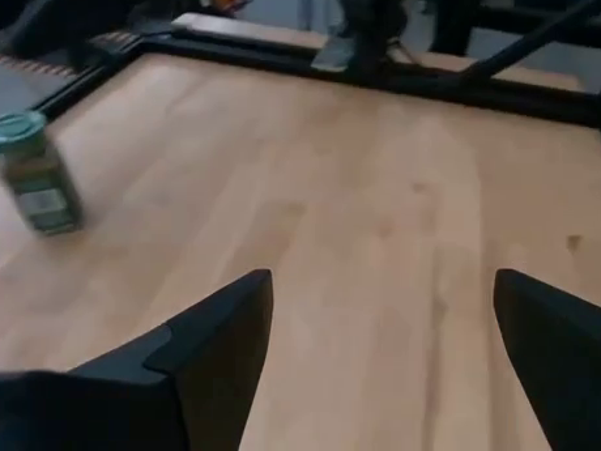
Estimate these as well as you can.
Centering the tool tip on the green-lidded jar @ (29, 164) calls for a sideways translation of 271 mm left.
Relative to the jaws, the side-to-side position of the green lid @ (12, 132) is 274 mm left.
Only counting the approach direction, the green lid @ (12, 132) is forward of the fingertip plane by 240 mm.
The axial distance from the jaws to the green-lidded jar @ (29, 164) is 246 mm.
Relative to where the jaws point in the wrist view, the green lid @ (12, 132) is 7 mm up.
